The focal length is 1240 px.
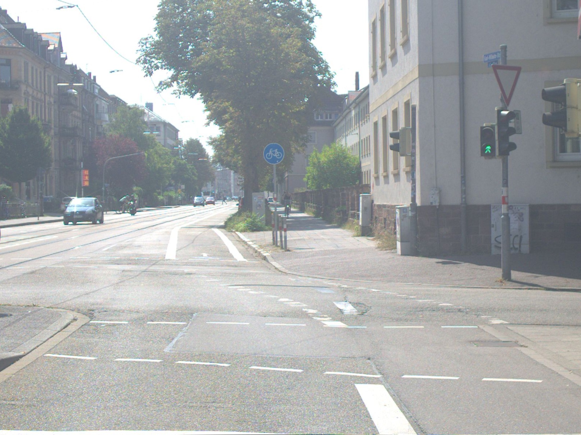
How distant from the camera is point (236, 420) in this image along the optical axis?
8.62m

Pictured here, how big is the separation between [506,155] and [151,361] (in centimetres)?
1185

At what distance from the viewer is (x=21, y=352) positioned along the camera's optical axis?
1189 centimetres

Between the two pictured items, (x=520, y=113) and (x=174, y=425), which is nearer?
(x=174, y=425)

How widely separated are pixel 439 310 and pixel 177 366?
6.14 meters

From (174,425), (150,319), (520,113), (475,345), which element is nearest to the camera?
(174,425)

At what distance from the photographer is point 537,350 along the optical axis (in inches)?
503

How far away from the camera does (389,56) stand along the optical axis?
116 ft

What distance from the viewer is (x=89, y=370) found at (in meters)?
11.0

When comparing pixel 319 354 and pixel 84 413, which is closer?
pixel 84 413

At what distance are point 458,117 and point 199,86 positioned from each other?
44377 mm

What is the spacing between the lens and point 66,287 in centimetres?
1987

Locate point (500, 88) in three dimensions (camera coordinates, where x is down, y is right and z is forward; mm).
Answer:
(-2732, 4455, 26440)

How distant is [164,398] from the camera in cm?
936

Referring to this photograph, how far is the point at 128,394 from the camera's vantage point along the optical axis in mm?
9600

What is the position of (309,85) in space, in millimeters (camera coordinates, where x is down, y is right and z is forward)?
(-5921, 876, 55837)

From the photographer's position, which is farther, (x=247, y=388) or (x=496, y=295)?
(x=496, y=295)

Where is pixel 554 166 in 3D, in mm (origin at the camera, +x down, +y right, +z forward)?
(-1068, 5536, 26140)

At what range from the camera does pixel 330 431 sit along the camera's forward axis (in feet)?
27.0

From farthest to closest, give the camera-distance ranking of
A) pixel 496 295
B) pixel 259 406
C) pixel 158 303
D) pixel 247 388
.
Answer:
1. pixel 496 295
2. pixel 158 303
3. pixel 247 388
4. pixel 259 406

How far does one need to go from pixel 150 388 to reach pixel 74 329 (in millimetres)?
4408

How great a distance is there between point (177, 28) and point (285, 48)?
385 inches

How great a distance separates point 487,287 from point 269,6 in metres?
37.4
